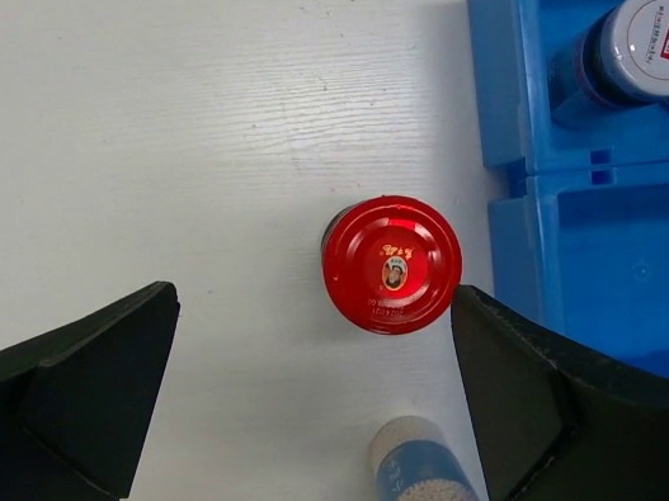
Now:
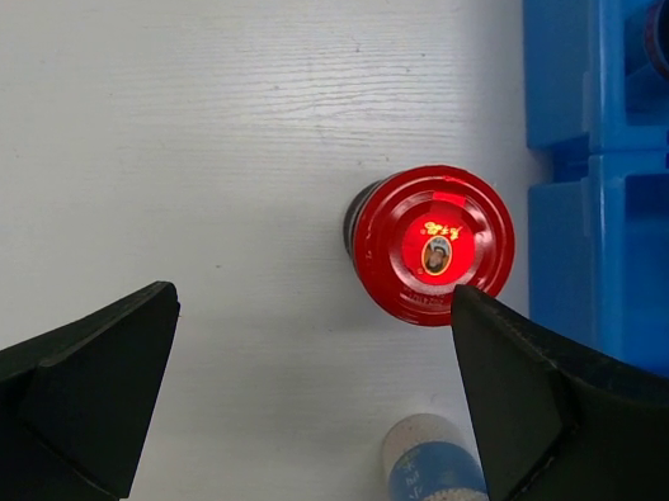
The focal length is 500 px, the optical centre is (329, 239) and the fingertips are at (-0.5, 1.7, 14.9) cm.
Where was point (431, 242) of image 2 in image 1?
[389, 262]
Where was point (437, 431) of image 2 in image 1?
[418, 431]
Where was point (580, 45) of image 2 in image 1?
[514, 80]
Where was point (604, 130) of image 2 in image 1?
[536, 154]
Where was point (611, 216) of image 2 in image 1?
[547, 229]
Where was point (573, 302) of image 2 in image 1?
[526, 305]
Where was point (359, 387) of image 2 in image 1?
[346, 394]
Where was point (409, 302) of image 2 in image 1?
[374, 315]
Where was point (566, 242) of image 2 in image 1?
[518, 252]
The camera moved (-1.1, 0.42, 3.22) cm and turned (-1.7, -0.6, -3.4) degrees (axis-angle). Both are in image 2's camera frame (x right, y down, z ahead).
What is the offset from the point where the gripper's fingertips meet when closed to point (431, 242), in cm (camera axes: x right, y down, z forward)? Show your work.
Match in image 1: (389, 262)
Lens distortion: small
With the camera's turn undone = (389, 262) rotated by (1.7, 0.6, 3.4) degrees = (393, 251)
Disparity in x = 393 - 431 = -38 px
Pixels from centre = 393 - 329 = 64 px
Depth = (focal length * move right - pixels from centre * move ahead) / disparity = (500 * (-1.1) - 64 * 3.22) / (-38) = (-550 - 206.08) / (-38) = -756.08 / (-38) = 19.9 cm
Right of the camera = (x - centre x) * depth / focal length = (431 - 329) * 19.9 / 500 = 4.1 cm
Down from the camera = (y - centre y) * depth / focal length = (242 - 239) * 19.9 / 500 = 0.1 cm
From the fingertips = (right, down, depth) - fingertips = (4.1, 0.1, 19.9) - (-0.5, 1.7, 14.9) = (4.6, -1.6, 5.0) cm
Between the fingers? no
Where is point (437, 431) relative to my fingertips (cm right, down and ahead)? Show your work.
Match in image 1: (418, 431)
Lens distortion: small
With the camera's turn undone = (418, 431) rotated by (1.7, 0.6, 3.4) degrees = (411, 420)
Disparity in x = 411 - 437 = -26 px
Pixels from centre = 411 - 329 = 82 px
Depth = (focal length * move right - pixels from centre * move ahead) / disparity = (500 * (-1.1) - 82 * 3.22) / (-26) = (-550 - 264.04) / (-26) = -814.04 / (-26) = 31.3 cm
Right of the camera = (x - centre x) * depth / focal length = (437 - 329) * 31.3 / 500 = 6.8 cm
Down from the camera = (y - centre y) * depth / focal length = (431 - 239) * 31.3 / 500 = 12.0 cm
From the fingertips = (right, down, depth) - fingertips = (6.8, 12.0, 31.3) - (-0.5, 1.7, 14.9) = (7.3, 10.3, 16.4) cm
Between the fingers? no
